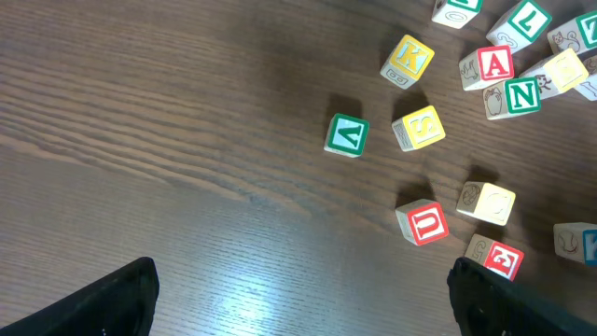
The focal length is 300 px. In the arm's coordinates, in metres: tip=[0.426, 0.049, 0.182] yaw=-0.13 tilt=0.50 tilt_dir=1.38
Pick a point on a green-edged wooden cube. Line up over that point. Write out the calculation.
Green-edged wooden cube: pixel (349, 127)
Where the gripper would land: (292, 214)
Error right in the picture ≈ 0.046 m
Error up in the picture ≈ 0.077 m
Picture right, in the arm's axes = (cos(yaw), sin(yaw)) = (cos(-0.13), sin(-0.13)) = (0.992, -0.130)
Picture up, in the arm's axes = (-sin(yaw), cos(yaw)) = (0.130, 0.992)
Move = error right × picture right + error up × picture up = 0.046 × (0.992, -0.130) + 0.077 × (0.130, 0.992) = (0.056, 0.070) m
Target = tip + move = (0.426, 0.049) + (0.056, 0.070) = (0.482, 0.119) m
Length of the move = √(0.056² + 0.070²) = 0.090 m
Already lined up (within 0.02 m)? 0.090 ≥ 0.02, so no
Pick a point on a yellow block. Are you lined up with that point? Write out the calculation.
Yellow block: pixel (411, 57)
Where the gripper would land: (292, 214)
Error right in the picture ≈ 0.101 m
Error up in the picture ≈ 0.138 m
Picture right, in the arm's axes = (cos(yaw), sin(yaw)) = (cos(-0.13), sin(-0.13)) = (0.992, -0.130)
Picture up, in the arm's axes = (-sin(yaw), cos(yaw)) = (0.130, 0.992)
Move = error right × picture right + error up × picture up = 0.101 × (0.992, -0.130) + 0.138 × (0.130, 0.992) = (0.118, 0.124) m
Target = tip + move = (0.426, 0.049) + (0.118, 0.124) = (0.544, 0.173) m
Length of the move = √(0.118² + 0.124²) = 0.171 m
Lined up (within 0.02 m)? 0.171 ≥ 0.02, so no
